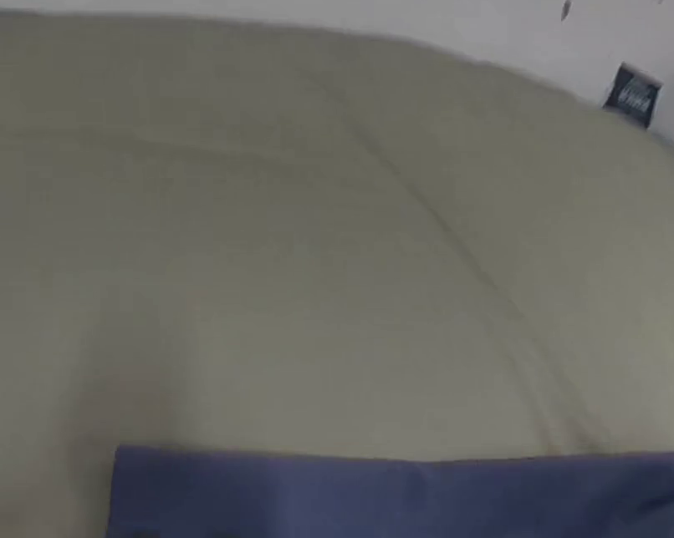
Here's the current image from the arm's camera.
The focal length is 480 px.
> Identify the one closer to the camera: the surface at (463, 509) or the surface at (81, 475).
The surface at (81, 475)
> Roughly how far is the surface at (81, 475) from the surface at (526, 35) in the actual scene, in millimeters?
1142 millimeters
> Depth of the surface at (526, 35) from the viewer, in millimeters?
959 millimeters
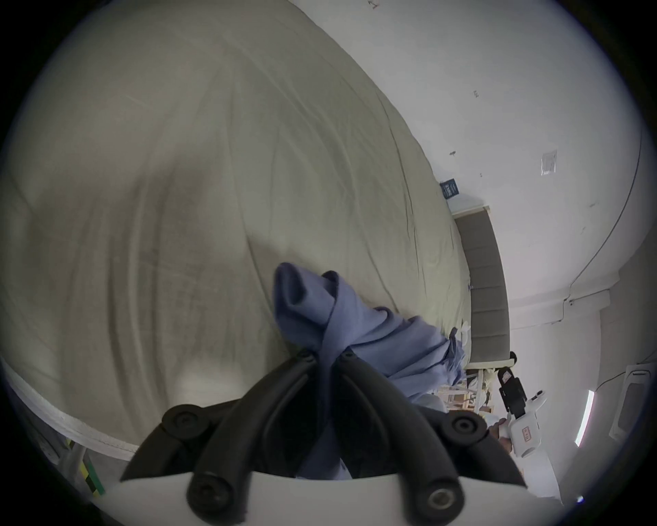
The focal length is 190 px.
> Identify the one closer to the camera: the surface at (442, 246) or the surface at (233, 387).
The surface at (233, 387)
> Roughly how far is the surface at (233, 387) from the surface at (442, 246) in the actual scene, in millimeters?
709 millimeters
> Depth of the surface at (292, 328) from the viewer, in millimeters?
112 millimeters
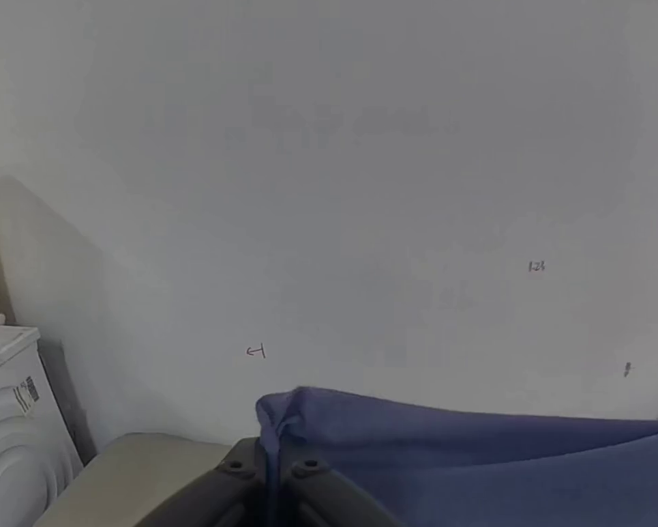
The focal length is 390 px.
> Identify the one closer to the camera: the surface at (135, 188) or the surface at (282, 8).
The surface at (282, 8)
> Roughly how far is the surface at (317, 11) from the surface at (58, 507) in the actual scene, in millimeters?
1221 millimeters
> Depth of the surface at (58, 507) from the viewer, in millimeters?
607 millimeters
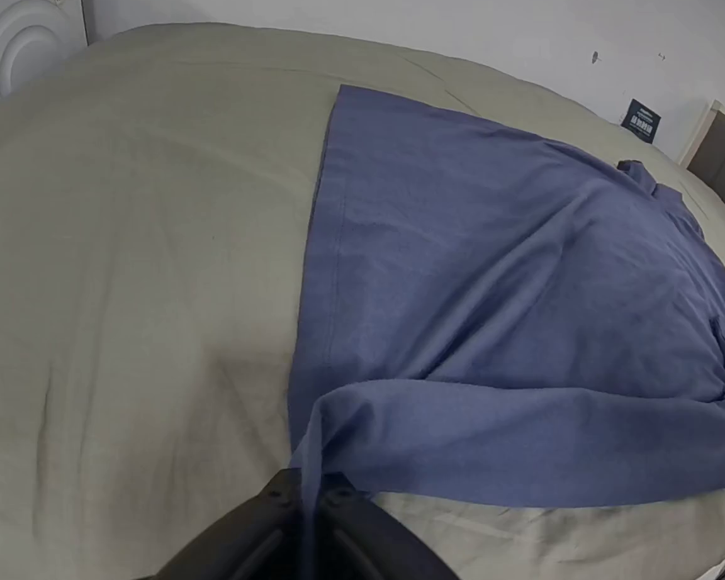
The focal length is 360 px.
> Identify the one closer to the camera: the surface at (448, 121) or the surface at (262, 63).
The surface at (448, 121)
> Roughly how far is the surface at (133, 458) from the surface at (448, 121) in the actual scene, in millimeters?
438 millimeters
> Depth of the surface at (505, 483) from the viewer, in millimeters?
132 millimeters
